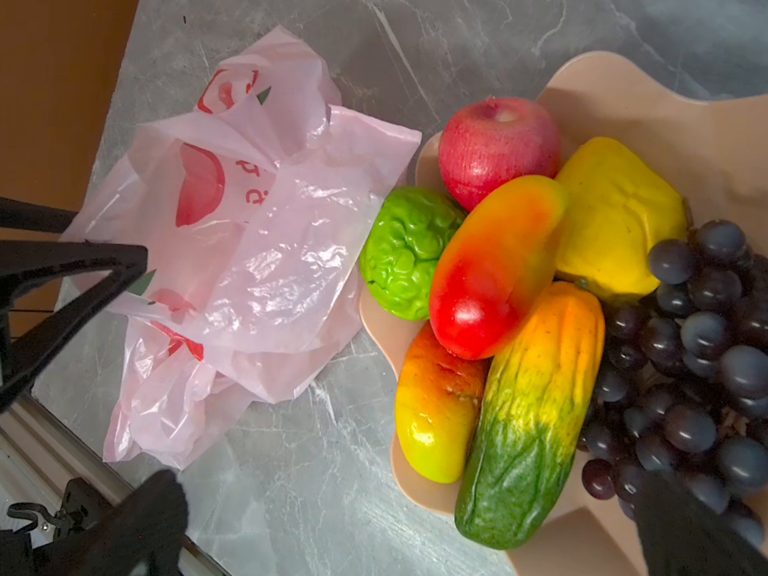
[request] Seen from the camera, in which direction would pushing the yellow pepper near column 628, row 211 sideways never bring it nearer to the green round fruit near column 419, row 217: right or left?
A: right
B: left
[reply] A: right
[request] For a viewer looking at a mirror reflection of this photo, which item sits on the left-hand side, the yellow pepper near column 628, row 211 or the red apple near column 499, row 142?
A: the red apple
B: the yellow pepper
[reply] B: the yellow pepper
